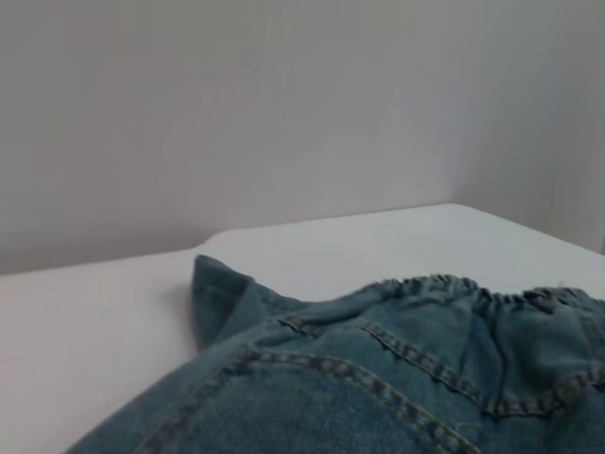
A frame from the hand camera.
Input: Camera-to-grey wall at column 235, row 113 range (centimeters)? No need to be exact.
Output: 47 centimeters
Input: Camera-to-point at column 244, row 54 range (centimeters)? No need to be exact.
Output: 45 centimeters
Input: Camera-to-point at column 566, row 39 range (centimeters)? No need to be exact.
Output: 76 centimeters
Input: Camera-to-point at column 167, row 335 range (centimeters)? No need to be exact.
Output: 33 centimeters
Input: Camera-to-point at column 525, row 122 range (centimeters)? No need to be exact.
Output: 77 centimeters
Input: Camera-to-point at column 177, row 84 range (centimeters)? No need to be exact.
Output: 42 centimeters
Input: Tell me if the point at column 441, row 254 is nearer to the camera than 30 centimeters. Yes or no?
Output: no
